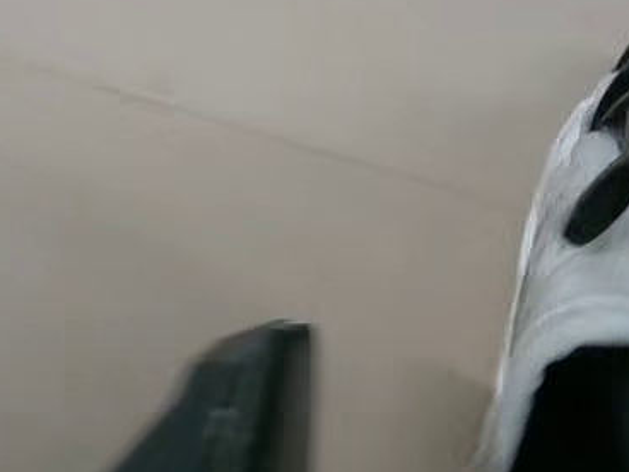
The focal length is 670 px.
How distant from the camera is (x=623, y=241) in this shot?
0.09 meters

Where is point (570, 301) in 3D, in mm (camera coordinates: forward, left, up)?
(83, -33, -8)

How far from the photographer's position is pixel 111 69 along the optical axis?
21.5 centimetres

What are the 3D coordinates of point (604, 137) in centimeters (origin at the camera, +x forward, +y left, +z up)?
(11.0, -4.9, 1.7)

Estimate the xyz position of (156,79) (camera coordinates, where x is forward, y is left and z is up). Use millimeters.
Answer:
(208, 46, 46)

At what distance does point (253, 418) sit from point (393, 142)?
0.389 feet

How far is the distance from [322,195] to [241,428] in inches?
3.95

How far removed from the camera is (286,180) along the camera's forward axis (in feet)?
0.55

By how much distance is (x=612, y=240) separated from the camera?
91 millimetres

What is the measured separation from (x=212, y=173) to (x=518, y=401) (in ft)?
0.35

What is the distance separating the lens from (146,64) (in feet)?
0.71

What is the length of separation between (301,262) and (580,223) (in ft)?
0.22

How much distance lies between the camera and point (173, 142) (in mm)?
184

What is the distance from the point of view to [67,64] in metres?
0.22

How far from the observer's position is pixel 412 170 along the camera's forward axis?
166 mm

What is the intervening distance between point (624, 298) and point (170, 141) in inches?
5.23

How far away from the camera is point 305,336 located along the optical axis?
84 mm
